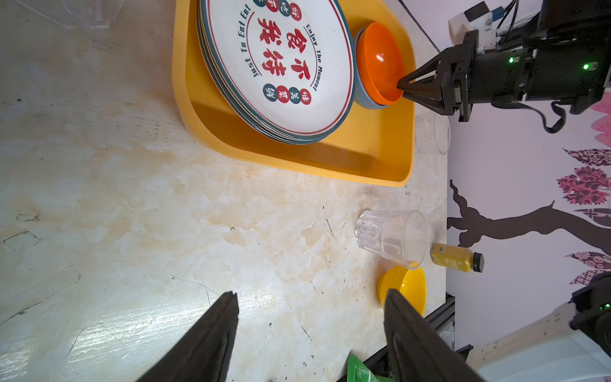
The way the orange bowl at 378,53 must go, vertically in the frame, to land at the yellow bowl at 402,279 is down.
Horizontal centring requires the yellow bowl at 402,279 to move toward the left.
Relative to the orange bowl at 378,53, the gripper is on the left.
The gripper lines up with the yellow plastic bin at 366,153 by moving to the right.
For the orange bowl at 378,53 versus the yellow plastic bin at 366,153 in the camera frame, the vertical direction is up.
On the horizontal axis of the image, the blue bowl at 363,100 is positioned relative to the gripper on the right.
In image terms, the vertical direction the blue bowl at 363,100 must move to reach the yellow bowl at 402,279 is down.
